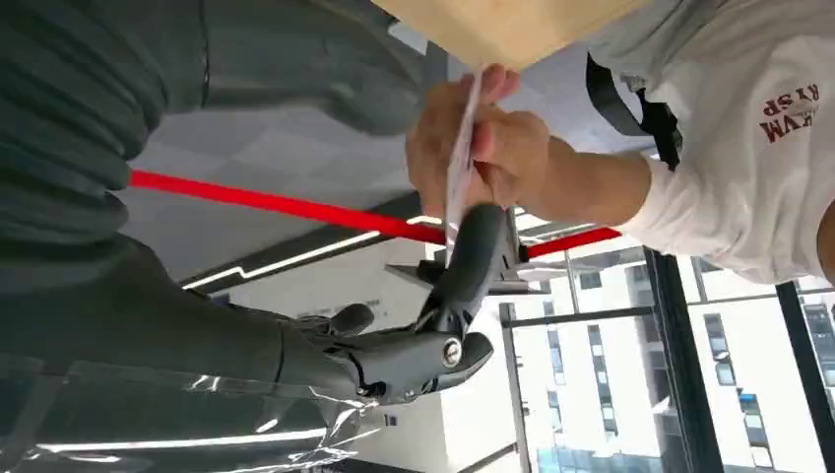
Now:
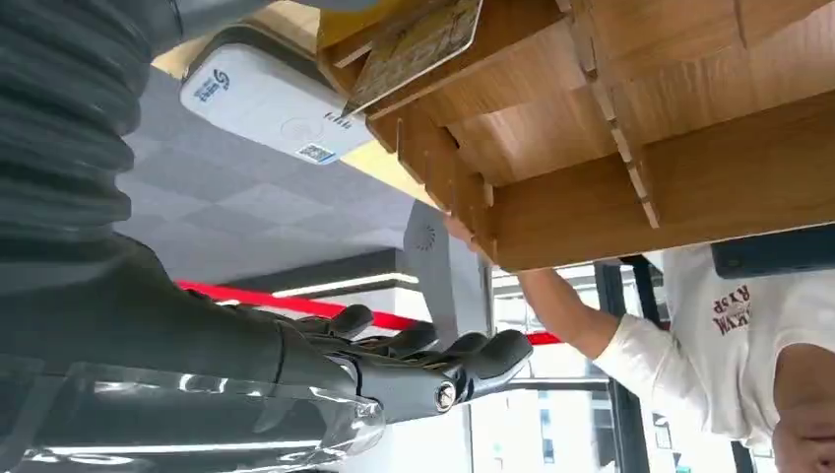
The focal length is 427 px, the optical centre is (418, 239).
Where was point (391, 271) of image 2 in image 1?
[418, 215]
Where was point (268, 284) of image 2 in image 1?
[302, 244]
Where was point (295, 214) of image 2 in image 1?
[313, 161]
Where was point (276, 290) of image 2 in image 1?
[310, 248]
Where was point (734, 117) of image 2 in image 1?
out of view
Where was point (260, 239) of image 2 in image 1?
[285, 195]
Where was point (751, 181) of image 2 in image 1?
out of view
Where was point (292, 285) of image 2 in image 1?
[325, 241]
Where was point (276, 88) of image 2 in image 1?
out of view
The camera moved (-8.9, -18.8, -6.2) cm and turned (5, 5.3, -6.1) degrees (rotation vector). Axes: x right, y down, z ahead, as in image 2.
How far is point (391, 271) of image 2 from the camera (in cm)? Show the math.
In image 1: (418, 215)
Lens distortion: small
With the camera's turn undone = (418, 215) rotated by (-5, -5.3, 6.1) degrees = (379, 250)
Shift in y = 250 − 271 = -21 px
Pixels from centre = 250 − 239 = 11 px
Depth = (focal length × move down − pixels from centre × move ahead) ÷ shift = (427 × (-18.8) − 11 × (-6.2)) ÷ (-21) = (-8027.6 − (-68.2)) ÷ (-21) = -7959.4 ÷ (-21) = 379.0 cm
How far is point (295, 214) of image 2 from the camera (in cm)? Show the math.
In image 1: (313, 161)
Lens distortion: small
With the camera's turn undone = (313, 161) rotated by (-5, -5.3, 6.1) degrees = (279, 184)
Shift in y = 184 − 214 = -30 px
Pixels from centre = 184 − 239 = -55 px
Depth = (focal length × move down − pixels from centre × move ahead) ÷ shift = (427 × (-18.8) − (-55) × (-6.2)) ÷ (-30) = (-8027.6 − 341) ÷ (-30) = -8368.6 ÷ (-30) = 279.0 cm
